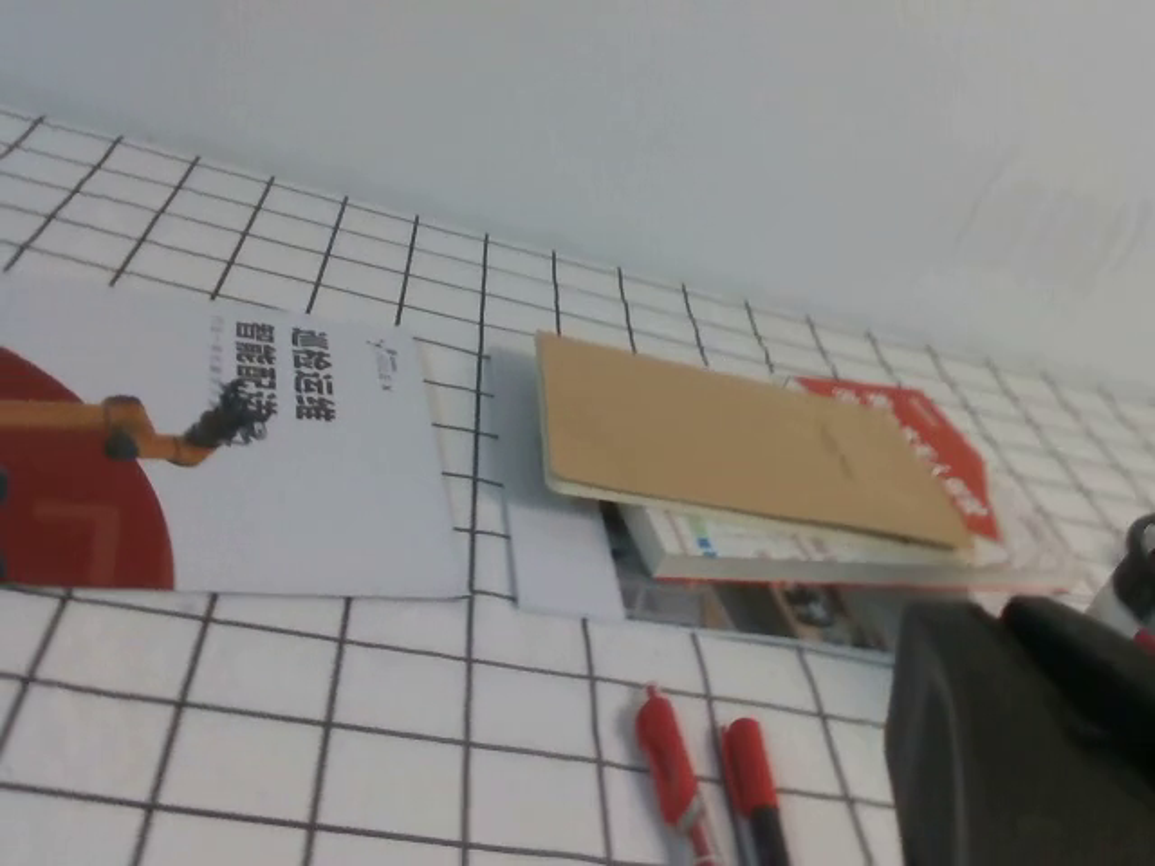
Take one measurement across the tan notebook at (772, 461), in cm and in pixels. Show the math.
Actual size ≈ 21.6 cm
Edges: (544, 410), (949, 501)
Apparent size = √((949 − 544)² + (501 − 410)²) = 415 px
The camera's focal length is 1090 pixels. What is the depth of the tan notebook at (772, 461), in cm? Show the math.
Depth = focal length × actual size ÷ apparent size = 1090 × 21.6 ÷ 415 = 56.7 cm
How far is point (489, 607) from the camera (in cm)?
44.5
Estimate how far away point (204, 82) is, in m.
0.695
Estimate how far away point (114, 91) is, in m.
0.696
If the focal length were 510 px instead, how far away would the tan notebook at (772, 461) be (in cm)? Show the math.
Depth = focal length × actual size ÷ apparent size = 510 × 21.6 ÷ 415 = 26.5 cm
